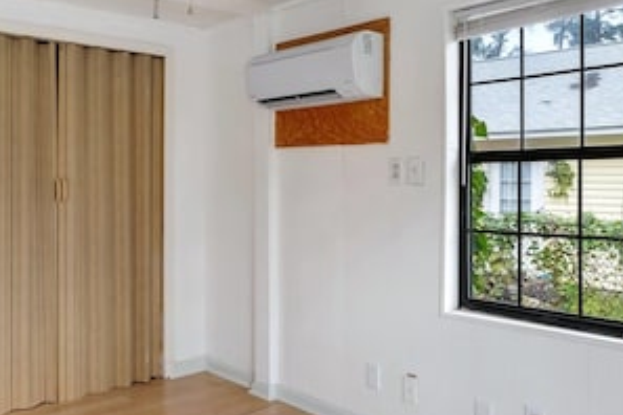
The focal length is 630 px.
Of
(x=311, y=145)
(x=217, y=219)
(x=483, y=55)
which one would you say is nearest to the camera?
(x=483, y=55)

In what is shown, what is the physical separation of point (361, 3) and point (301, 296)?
166 centimetres

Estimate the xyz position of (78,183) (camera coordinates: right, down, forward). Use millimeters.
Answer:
(-1383, -147, 3768)

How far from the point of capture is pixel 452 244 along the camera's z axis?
2928 millimetres

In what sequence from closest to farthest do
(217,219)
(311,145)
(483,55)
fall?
(483,55) → (311,145) → (217,219)

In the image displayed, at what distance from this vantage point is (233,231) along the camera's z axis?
13.6ft

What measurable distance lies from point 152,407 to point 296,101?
1.93 m

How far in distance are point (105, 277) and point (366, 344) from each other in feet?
5.52

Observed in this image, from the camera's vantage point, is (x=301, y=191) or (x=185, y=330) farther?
(x=185, y=330)

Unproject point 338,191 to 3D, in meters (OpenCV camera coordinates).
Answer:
(0.15, -0.09, 3.41)

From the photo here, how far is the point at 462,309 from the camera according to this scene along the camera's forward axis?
2.94 metres

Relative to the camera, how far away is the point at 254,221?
391cm

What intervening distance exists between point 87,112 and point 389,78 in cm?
186

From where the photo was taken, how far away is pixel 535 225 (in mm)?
2707

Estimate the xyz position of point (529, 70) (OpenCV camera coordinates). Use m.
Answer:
(0.94, -0.60, 2.70)

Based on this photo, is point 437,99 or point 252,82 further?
point 252,82

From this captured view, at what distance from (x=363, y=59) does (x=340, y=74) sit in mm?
133

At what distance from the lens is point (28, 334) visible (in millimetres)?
3624

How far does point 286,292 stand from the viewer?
3766 mm

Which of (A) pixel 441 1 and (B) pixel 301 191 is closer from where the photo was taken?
(A) pixel 441 1

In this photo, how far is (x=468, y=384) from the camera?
2.82 metres

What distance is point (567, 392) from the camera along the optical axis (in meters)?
2.47

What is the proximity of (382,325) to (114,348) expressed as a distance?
178 cm
